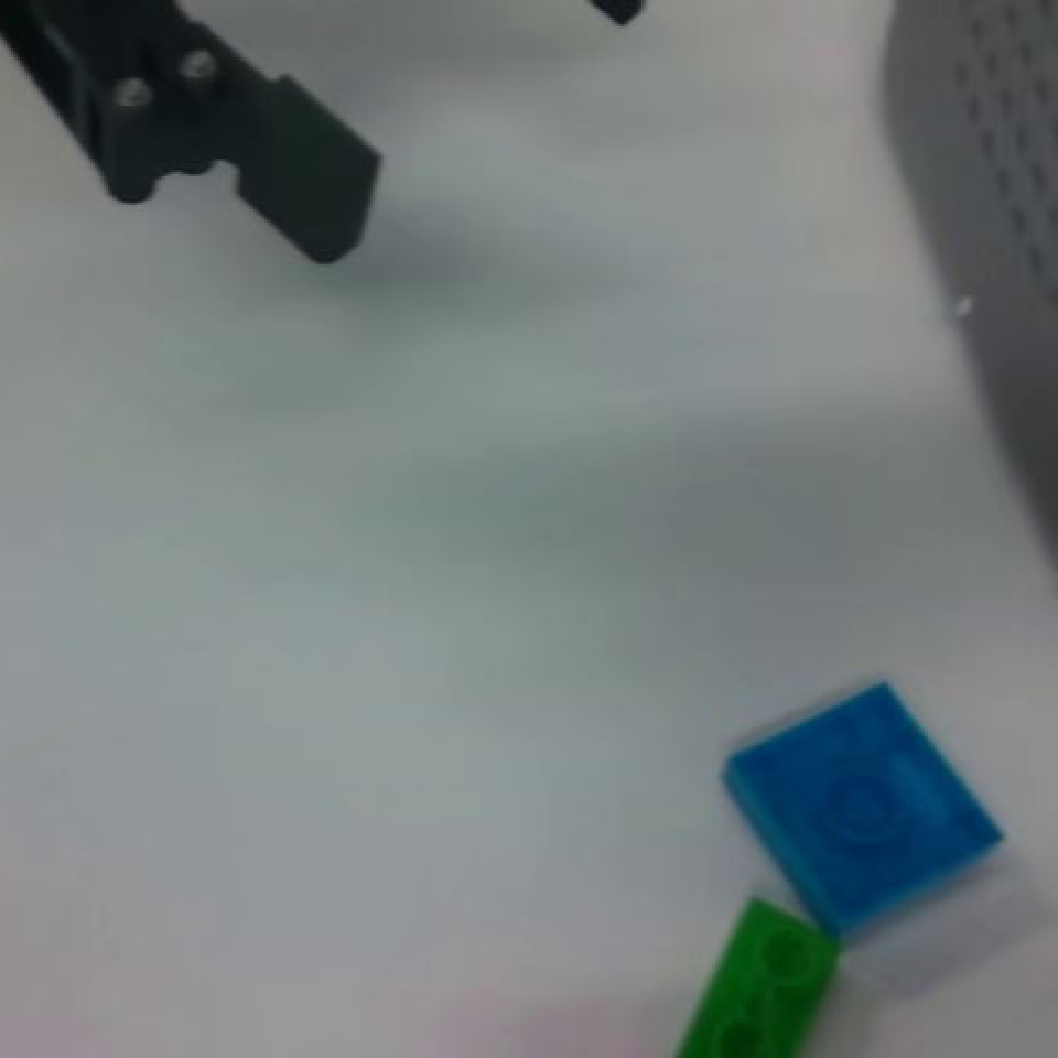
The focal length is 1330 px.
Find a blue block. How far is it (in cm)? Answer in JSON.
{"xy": [851, 799], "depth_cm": 22.6}
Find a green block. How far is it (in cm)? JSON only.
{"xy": [759, 1008], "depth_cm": 20.8}
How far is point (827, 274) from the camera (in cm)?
29.4
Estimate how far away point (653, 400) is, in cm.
27.9
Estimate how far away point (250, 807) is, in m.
0.237
